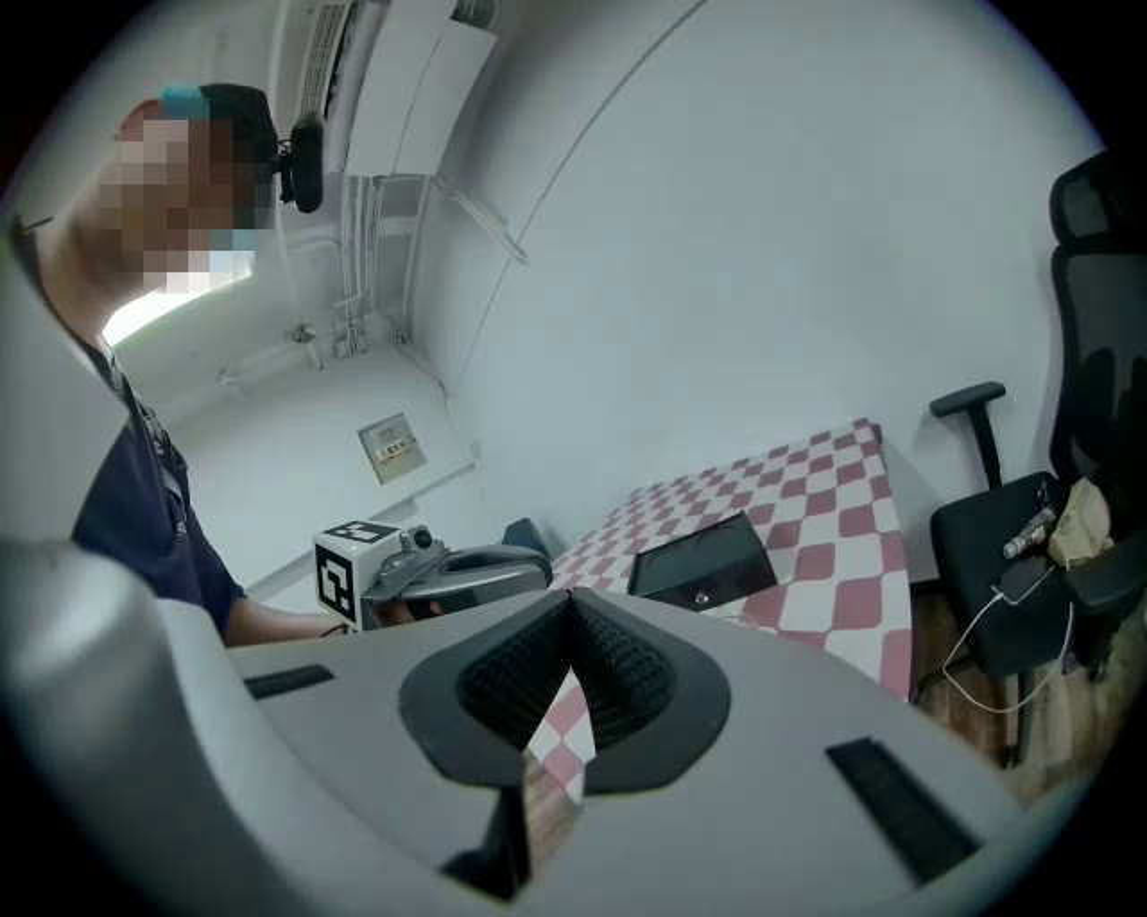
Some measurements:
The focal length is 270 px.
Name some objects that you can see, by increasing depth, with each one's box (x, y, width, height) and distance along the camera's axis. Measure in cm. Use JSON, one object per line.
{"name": "black box", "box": [627, 512, 151, 99], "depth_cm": 38.6}
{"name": "black office chair", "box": [502, 518, 50, 41], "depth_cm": 202.1}

